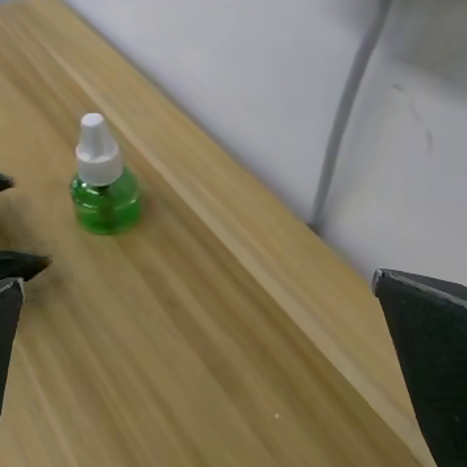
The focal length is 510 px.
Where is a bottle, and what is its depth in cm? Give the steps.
Position in the image: (103, 187)
Edges: (89, 113), (113, 233)
Size in the image = sqrt((113 - 89)^2 + (233 - 113)^2) = 122 px
Physical size: about 7.6 cm
Depth = focal length * physical size / size in the image = 510 * 7.6 / 122 = 31.8 cm
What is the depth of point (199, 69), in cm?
42.8
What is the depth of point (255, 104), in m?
0.379
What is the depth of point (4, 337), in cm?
9.4
